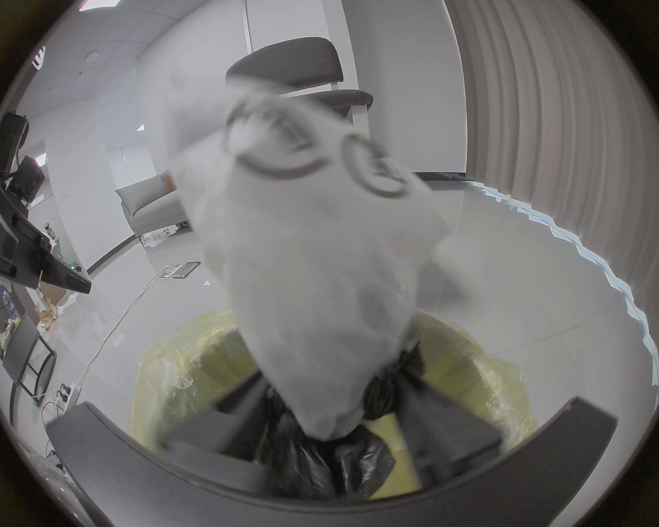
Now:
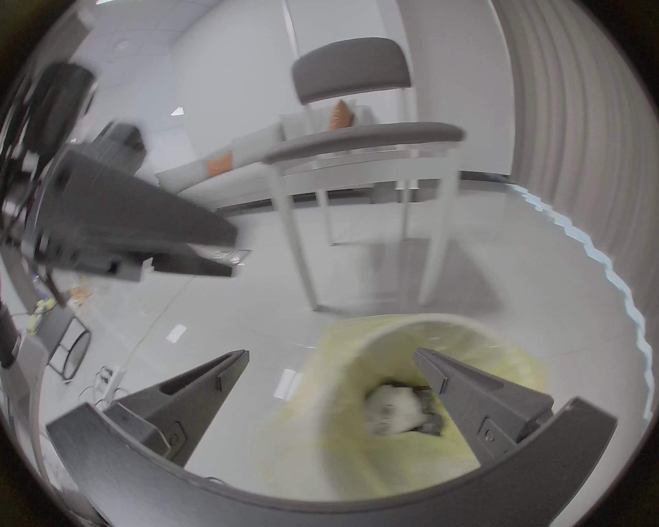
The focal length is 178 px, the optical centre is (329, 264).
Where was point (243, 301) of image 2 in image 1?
[183, 313]
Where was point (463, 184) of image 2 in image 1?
[419, 184]
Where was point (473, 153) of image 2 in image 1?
[427, 154]
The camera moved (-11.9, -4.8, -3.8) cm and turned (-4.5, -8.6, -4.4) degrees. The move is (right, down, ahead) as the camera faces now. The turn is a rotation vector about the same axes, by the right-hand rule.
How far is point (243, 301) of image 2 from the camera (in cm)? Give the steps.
In image 1: (183, 313)
Lens distortion: too large to triangulate
Depth by eye ≈ 63.7 cm
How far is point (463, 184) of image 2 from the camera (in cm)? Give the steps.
In image 1: (419, 184)
Lens distortion: too large to triangulate
Depth by eye ≈ 132.5 cm
